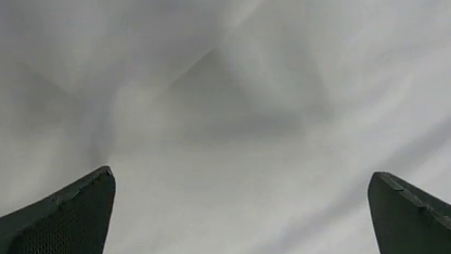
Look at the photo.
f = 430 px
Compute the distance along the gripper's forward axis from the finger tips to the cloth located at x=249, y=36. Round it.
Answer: 4 cm
